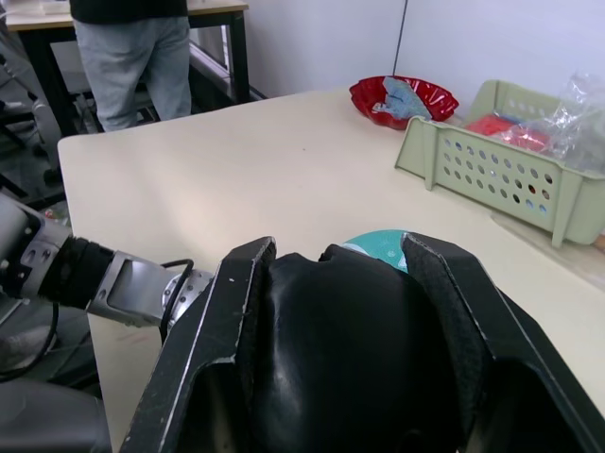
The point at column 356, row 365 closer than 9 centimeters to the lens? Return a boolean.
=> true
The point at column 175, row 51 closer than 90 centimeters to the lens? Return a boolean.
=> false
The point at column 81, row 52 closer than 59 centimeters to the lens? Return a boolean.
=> false
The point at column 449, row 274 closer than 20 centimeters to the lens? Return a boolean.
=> true
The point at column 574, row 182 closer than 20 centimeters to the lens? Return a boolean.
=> false
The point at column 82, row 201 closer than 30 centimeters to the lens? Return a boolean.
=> false
